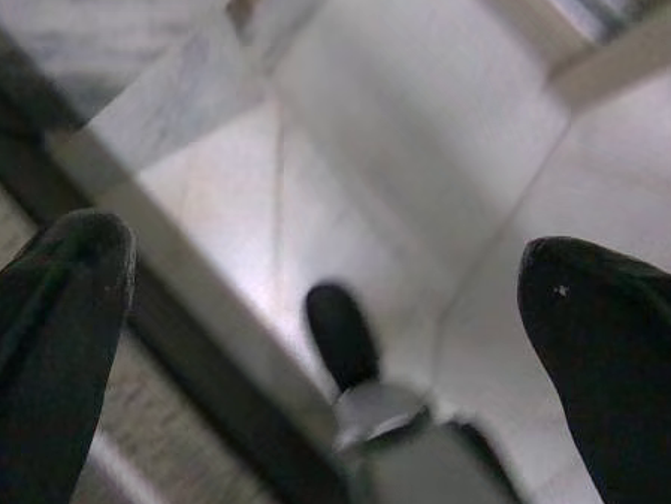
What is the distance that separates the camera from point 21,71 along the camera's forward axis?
659 millimetres

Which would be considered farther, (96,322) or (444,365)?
(444,365)

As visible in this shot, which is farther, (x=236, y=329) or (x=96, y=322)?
(x=236, y=329)

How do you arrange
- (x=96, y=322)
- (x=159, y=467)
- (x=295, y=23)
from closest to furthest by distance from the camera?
(x=96, y=322) < (x=159, y=467) < (x=295, y=23)

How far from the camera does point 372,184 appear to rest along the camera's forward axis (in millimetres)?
677

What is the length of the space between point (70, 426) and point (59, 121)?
0.677 m

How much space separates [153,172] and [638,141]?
1.738 ft

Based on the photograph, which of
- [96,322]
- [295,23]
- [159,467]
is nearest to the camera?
[96,322]

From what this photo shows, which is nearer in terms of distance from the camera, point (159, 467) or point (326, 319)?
point (159, 467)

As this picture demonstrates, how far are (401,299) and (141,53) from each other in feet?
1.323

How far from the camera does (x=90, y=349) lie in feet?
0.267

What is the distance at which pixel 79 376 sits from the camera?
0.256ft

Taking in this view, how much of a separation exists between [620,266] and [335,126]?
60.6cm

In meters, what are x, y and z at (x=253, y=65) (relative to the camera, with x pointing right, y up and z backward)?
(-0.092, 0.209, -0.666)

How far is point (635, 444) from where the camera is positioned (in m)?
0.078

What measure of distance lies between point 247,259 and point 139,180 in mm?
153

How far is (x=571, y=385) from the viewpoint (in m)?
0.092

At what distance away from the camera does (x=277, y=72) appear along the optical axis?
0.667 meters

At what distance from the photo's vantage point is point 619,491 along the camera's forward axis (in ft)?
0.266

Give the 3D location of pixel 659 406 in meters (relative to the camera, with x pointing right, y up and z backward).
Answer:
(0.037, -0.017, -0.073)

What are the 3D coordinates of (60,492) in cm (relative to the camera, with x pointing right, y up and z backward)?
(-3.5, -3.1, -7.6)

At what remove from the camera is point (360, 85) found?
2.191ft

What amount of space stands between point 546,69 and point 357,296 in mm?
319
